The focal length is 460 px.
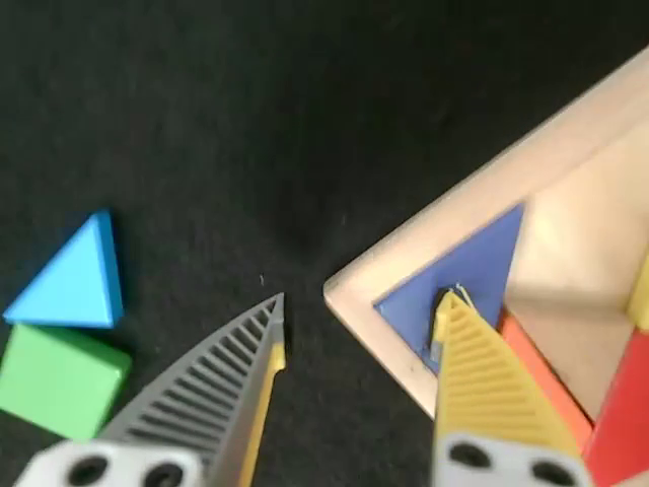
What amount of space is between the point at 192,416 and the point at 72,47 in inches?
3.75

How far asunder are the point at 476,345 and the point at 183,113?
0.301ft

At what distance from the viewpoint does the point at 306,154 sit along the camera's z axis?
0.12m

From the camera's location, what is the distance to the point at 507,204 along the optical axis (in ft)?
0.38

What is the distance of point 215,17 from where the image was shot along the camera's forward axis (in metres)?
0.11

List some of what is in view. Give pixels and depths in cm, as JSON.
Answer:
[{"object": "tray", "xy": [407, 259], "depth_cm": 12.2}, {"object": "green square", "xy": [56, 376], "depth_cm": 14.1}, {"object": "light blue triangle", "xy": [76, 279], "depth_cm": 13.1}, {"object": "dark blue triangle", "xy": [487, 273], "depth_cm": 12.3}]

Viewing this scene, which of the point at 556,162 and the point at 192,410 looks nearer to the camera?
the point at 192,410

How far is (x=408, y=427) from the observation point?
0.15 m

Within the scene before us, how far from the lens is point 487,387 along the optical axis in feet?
0.30

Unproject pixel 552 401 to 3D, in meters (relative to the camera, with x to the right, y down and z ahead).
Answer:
(0.068, 0.046, 0.132)

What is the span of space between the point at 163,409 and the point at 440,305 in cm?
6.8

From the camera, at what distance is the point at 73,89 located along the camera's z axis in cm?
12.1

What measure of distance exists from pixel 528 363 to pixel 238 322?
8.0 centimetres

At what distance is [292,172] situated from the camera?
0.407 ft

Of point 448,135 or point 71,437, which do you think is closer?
point 448,135

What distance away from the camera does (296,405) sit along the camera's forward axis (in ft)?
0.50

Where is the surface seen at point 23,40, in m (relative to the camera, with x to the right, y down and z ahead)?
(-0.074, -0.050, 0.117)

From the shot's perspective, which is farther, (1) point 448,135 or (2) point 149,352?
(2) point 149,352
